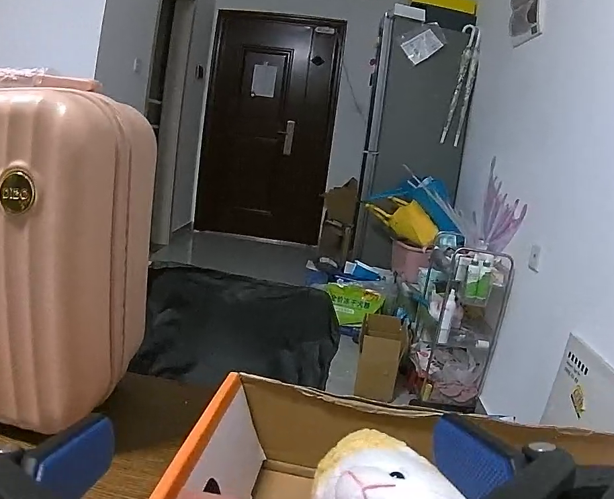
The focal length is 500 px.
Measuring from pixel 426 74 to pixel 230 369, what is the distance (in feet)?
7.304

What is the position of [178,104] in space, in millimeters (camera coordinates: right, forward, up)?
(-1000, 3784, 1164)

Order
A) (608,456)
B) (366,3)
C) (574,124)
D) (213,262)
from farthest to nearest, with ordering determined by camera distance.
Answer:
(366,3), (213,262), (574,124), (608,456)

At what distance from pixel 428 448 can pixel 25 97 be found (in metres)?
0.335

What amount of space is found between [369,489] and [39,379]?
0.224 meters

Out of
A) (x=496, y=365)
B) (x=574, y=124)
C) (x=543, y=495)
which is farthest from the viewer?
(x=496, y=365)

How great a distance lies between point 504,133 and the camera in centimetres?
214.2

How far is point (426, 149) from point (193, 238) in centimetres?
242.6

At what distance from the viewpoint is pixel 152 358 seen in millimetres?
1116

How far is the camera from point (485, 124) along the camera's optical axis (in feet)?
8.007

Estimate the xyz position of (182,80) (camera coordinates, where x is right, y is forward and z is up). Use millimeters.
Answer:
(-966, 3754, 1354)

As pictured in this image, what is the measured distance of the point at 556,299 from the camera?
1444 mm

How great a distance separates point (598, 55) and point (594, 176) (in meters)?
0.388

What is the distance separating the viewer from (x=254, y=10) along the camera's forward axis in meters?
4.298

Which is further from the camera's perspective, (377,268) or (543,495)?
(377,268)

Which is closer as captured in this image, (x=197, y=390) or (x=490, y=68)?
(x=197, y=390)

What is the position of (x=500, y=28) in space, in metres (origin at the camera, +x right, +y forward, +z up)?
(0.985, 2.238, 1.129)

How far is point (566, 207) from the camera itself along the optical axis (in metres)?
1.473

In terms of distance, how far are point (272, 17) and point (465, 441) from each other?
15.687 ft

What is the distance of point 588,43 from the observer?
4.422 feet

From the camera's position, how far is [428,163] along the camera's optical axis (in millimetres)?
2828

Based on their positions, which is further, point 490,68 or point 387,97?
point 387,97

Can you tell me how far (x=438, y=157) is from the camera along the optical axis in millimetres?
2820
